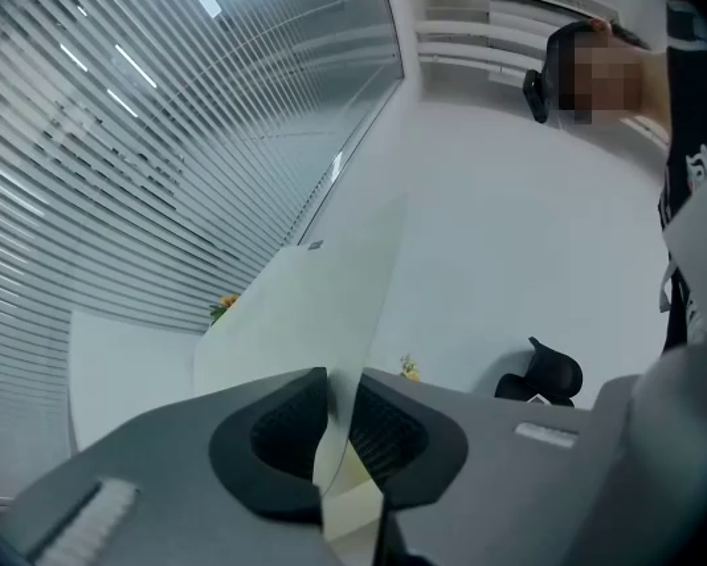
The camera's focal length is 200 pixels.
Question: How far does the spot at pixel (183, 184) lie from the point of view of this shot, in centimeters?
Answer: 30.3cm.

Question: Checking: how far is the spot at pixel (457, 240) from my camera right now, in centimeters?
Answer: 84.0cm.

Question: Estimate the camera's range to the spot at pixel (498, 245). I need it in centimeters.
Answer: 78.7cm.

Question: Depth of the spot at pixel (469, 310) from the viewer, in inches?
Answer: 29.6in.

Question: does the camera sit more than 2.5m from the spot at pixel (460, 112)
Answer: No.

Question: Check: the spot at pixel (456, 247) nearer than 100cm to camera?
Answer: Yes.

